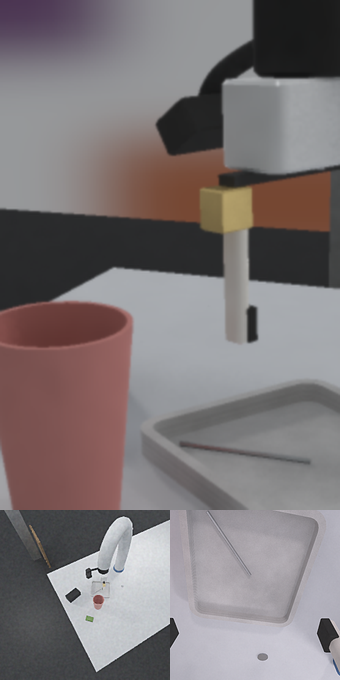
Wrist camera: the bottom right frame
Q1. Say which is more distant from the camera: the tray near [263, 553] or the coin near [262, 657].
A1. The more distant is the coin.

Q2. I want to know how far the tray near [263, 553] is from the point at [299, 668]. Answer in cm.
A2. Somewhere around 24 cm.

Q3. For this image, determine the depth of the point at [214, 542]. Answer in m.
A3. The point at [214, 542] sits about 0.18 m away.

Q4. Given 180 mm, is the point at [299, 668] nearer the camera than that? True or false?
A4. false

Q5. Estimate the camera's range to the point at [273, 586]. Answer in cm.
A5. Depth: 20 cm.

